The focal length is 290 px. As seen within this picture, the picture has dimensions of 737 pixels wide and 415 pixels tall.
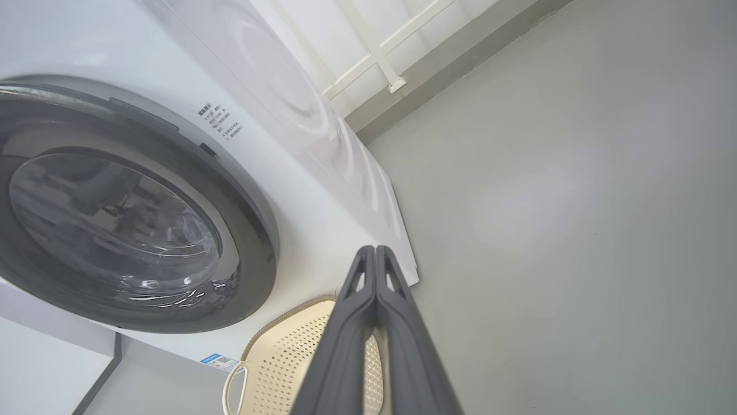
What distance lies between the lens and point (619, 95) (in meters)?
0.630

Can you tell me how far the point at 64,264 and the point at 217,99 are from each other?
0.440m

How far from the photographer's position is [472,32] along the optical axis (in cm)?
115.8

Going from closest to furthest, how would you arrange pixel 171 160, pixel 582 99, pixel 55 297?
1. pixel 171 160
2. pixel 55 297
3. pixel 582 99

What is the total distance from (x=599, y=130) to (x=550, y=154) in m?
0.102

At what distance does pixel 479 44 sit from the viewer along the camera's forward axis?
1.066 metres

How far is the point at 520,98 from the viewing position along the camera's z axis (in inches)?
32.69

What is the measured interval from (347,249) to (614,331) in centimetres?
41.0

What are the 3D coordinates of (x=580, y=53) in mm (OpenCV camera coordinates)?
(577, -420, 801)

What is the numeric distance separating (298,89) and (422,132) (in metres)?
0.551

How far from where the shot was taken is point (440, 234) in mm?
679

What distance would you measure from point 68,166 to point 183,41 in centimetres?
22.9

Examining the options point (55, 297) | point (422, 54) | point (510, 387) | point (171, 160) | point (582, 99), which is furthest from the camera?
point (422, 54)

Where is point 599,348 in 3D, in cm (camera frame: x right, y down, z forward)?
(31.4, 19.2, 37.0)

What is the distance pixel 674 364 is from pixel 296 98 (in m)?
0.680

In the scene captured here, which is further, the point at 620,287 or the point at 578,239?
the point at 578,239

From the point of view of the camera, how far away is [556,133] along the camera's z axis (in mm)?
669

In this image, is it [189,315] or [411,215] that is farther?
[411,215]

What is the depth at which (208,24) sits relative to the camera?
39.1 centimetres

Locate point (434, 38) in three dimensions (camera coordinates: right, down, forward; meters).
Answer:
(0.274, -0.714, 1.265)

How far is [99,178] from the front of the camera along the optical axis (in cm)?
37.9

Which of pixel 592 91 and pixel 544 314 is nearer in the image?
pixel 544 314

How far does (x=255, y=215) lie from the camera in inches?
15.24
